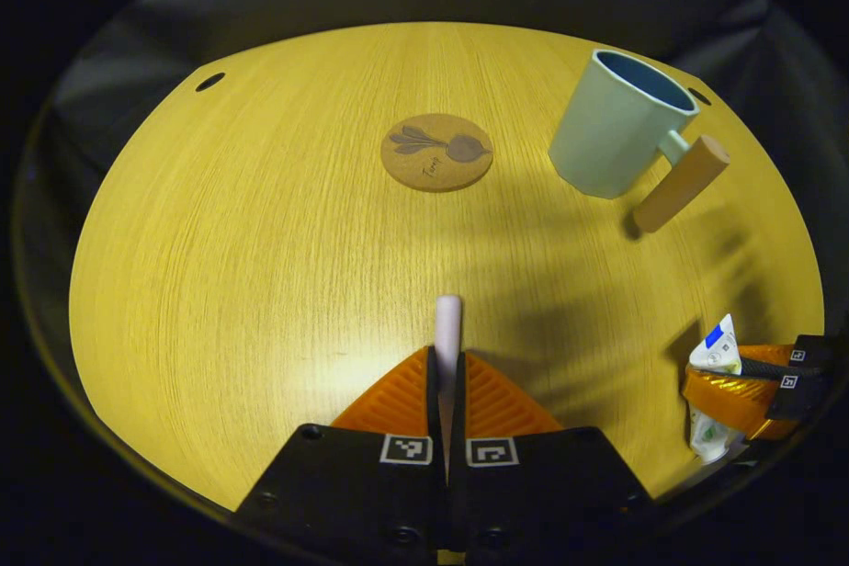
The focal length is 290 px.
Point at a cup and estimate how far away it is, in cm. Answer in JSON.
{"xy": [628, 112], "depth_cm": 12.6}
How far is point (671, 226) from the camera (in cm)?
19.0
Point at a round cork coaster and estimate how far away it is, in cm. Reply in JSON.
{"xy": [436, 149], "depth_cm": 20.1}
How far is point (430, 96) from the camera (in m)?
0.235
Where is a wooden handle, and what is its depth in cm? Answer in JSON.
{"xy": [690, 178], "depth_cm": 11.0}
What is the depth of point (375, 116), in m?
0.219
